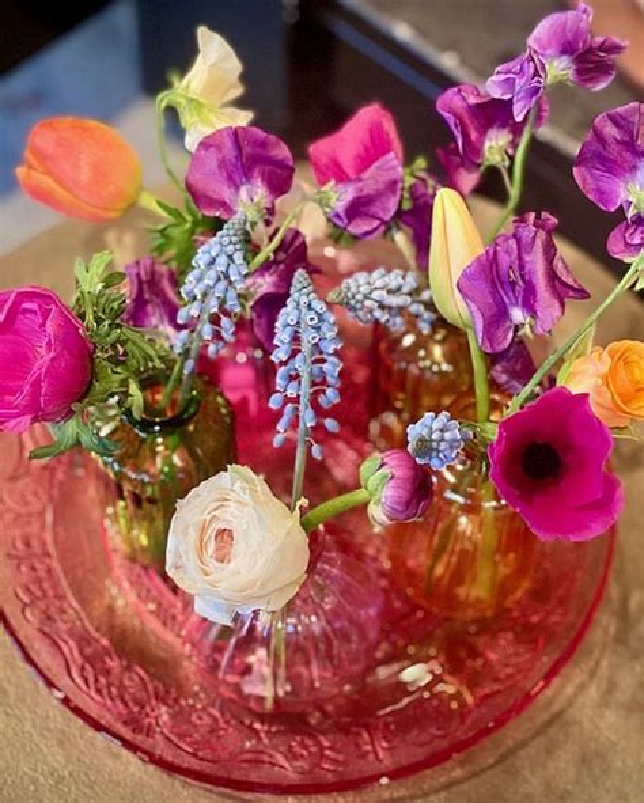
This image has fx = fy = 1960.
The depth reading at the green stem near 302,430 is 79.7cm.
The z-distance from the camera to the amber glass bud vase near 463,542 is 91.8cm.
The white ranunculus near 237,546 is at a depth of 77.1cm.
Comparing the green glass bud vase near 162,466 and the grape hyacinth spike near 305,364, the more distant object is the green glass bud vase.
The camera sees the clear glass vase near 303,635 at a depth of 89.9cm.
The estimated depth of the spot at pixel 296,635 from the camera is 89.7cm.
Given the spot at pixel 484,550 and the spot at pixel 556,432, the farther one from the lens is the spot at pixel 484,550.
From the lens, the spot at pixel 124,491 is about 91.8cm away.
